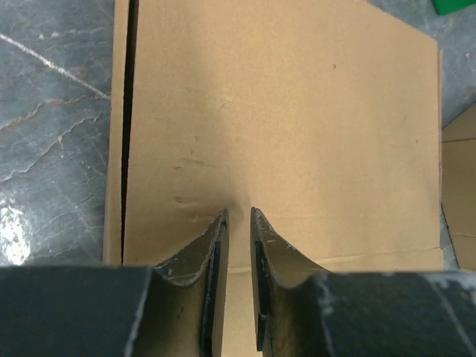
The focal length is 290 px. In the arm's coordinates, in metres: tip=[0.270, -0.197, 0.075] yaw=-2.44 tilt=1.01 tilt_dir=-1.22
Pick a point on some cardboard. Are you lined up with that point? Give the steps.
Cardboard: at (458, 197)
Going straight down, the gripper lands at: (232, 216)
Offset right in the image ≈ 0.324 m
Offset up in the image ≈ 0.005 m
Image right, in the arm's axes = (cos(yaw), sin(yaw)) = (cos(-2.44), sin(-2.44)) = (-0.764, -0.645)
Image up, in the arm's axes = (-sin(yaw), cos(yaw)) = (0.645, -0.764)
Move = offset right · image right + offset up · image up = 0.324 · (-0.764, -0.645) + 0.005 · (0.645, -0.764) = (-0.244, -0.213) m
Target = tip + move = (0.270, -0.197) + (-0.244, -0.213) = (0.026, -0.410) m
Distance to move = √((-0.244)² + (-0.213)²) = 0.324 m
Lined up (within 0.02 m)? 0.324 ≥ 0.02, so no
